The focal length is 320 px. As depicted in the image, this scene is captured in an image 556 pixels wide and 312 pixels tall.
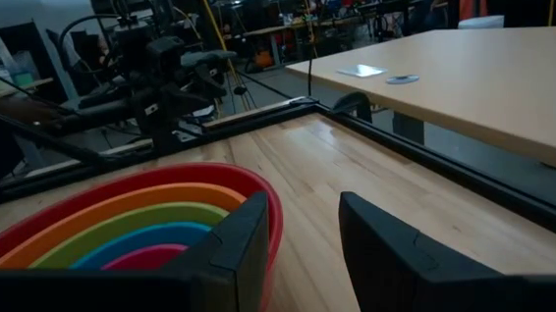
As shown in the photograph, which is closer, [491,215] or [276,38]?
[491,215]

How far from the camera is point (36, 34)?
8.496 ft

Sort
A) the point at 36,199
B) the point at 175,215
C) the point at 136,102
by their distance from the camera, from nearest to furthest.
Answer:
1. the point at 175,215
2. the point at 136,102
3. the point at 36,199

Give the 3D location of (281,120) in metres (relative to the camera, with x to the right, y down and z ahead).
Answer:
(0.007, -0.085, 0.749)

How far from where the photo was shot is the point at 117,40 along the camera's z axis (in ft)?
1.747

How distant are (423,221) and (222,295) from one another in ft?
1.126

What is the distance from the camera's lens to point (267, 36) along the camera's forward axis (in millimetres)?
3693

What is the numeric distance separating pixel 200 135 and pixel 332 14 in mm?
3179

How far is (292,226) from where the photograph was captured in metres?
0.382

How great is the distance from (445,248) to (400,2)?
346.5 centimetres

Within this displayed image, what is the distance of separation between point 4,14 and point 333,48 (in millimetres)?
3003

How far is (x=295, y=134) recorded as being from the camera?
67.0 centimetres

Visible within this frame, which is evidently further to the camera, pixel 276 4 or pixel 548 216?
pixel 276 4

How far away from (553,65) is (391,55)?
17.22 inches

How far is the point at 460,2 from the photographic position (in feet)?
9.097

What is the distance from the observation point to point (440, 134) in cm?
52.9

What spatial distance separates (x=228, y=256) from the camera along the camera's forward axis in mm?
63

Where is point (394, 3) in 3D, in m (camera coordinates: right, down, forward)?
(1.108, -1.459, 3.013)

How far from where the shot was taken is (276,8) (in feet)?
12.142

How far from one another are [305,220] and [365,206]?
300 mm

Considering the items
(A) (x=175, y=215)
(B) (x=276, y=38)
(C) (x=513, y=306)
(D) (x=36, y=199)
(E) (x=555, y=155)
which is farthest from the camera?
(B) (x=276, y=38)

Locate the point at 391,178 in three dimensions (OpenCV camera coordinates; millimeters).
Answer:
(156, 30, 442)

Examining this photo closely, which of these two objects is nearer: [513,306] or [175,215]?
[513,306]
